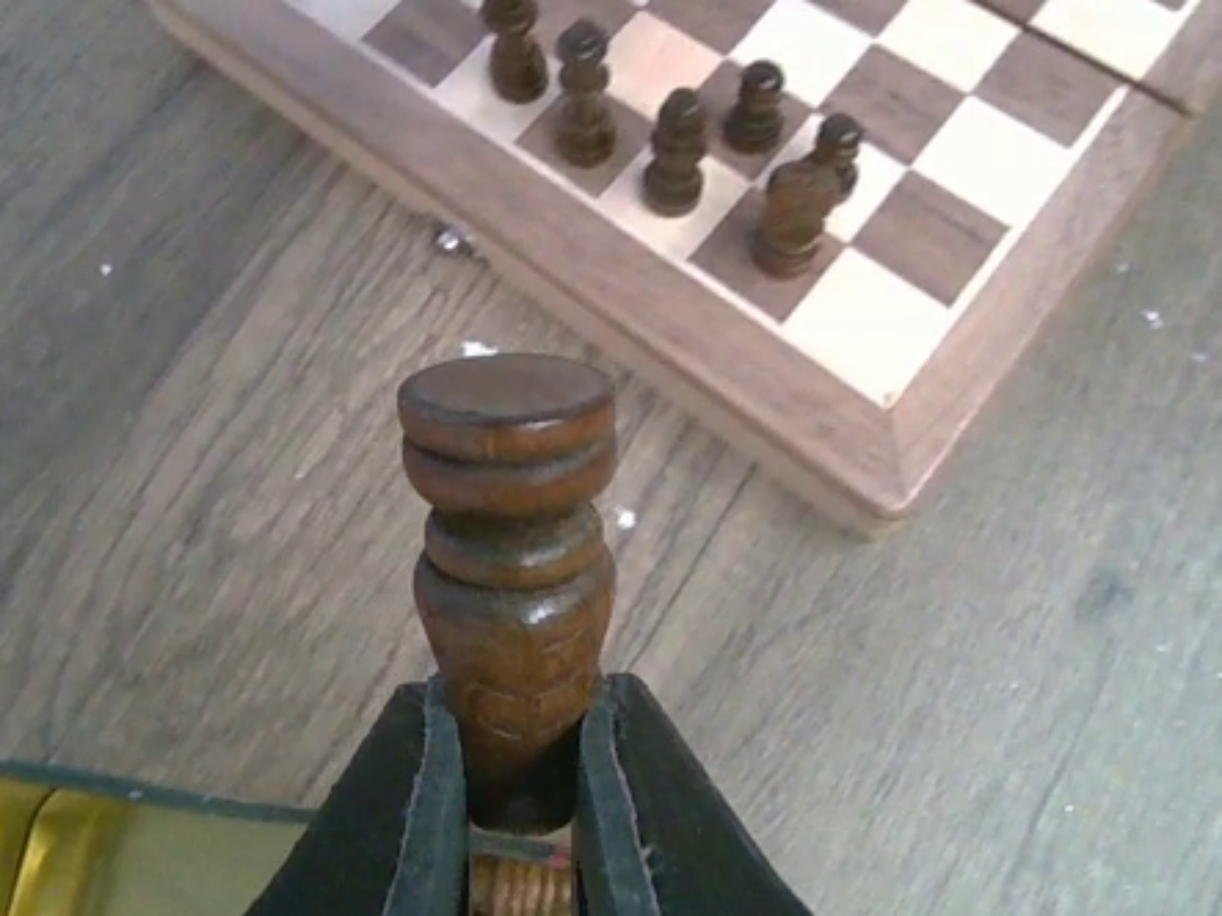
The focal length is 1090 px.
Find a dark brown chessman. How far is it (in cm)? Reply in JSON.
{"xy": [508, 437], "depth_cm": 7.3}
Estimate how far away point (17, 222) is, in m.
0.345
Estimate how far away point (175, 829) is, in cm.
26.7
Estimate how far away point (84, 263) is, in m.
0.336
